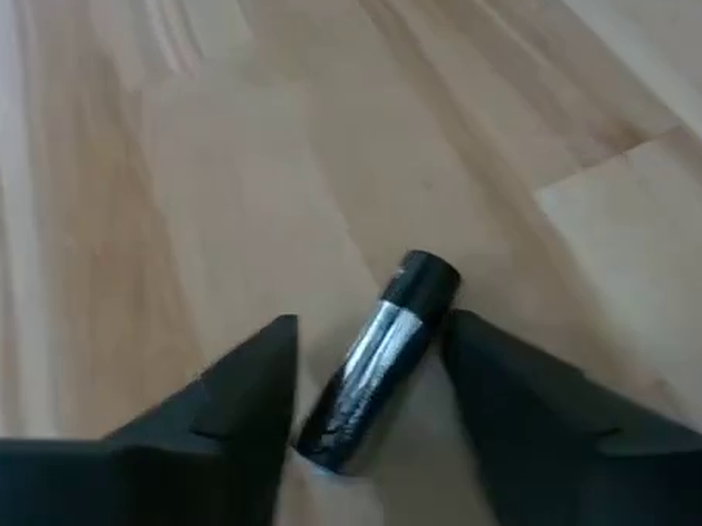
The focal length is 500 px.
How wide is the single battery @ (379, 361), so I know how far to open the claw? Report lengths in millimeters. My estimate is 11 mm.
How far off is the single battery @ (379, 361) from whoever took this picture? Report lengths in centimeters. Around 8.7 cm.
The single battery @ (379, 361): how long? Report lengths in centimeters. Approximately 4.2 cm.
